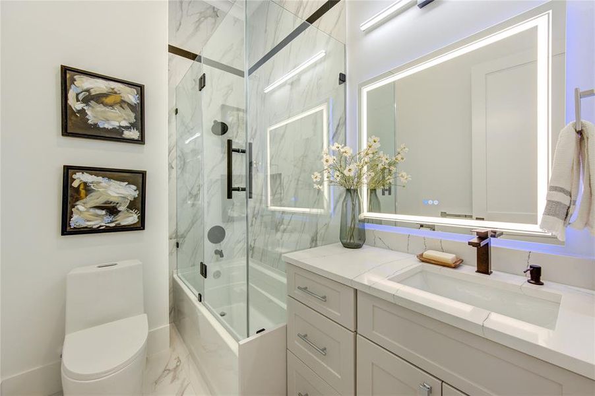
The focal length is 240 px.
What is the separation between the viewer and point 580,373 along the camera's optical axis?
0.53 metres

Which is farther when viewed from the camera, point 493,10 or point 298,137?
point 298,137

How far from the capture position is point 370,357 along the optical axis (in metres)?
0.96

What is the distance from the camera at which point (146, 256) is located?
1.88 meters

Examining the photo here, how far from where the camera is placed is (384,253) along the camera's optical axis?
1438 mm

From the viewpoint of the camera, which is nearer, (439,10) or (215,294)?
(439,10)

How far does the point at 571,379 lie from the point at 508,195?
79 centimetres

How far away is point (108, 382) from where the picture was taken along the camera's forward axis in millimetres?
1173

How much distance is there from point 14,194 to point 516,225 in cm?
273

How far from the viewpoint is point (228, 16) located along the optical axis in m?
1.67

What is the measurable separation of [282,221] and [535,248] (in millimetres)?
1272

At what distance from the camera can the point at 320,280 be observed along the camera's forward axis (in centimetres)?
116

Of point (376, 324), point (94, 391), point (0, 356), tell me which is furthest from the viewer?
point (0, 356)

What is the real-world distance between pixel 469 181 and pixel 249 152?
1.20 meters

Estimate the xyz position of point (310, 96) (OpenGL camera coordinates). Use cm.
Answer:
(9, 74, -174)

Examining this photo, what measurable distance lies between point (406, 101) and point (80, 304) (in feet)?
7.91

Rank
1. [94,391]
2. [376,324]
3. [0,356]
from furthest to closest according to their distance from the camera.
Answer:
1. [0,356]
2. [94,391]
3. [376,324]

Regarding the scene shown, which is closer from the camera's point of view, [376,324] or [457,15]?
[376,324]

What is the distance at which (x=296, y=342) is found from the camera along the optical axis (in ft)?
4.28

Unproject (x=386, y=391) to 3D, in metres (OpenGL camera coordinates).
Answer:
(0.33, -0.73, -0.91)

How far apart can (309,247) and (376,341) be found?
0.77 metres

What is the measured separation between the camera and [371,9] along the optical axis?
165 cm

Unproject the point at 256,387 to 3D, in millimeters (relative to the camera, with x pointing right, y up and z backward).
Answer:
(-217, -995, -1271)
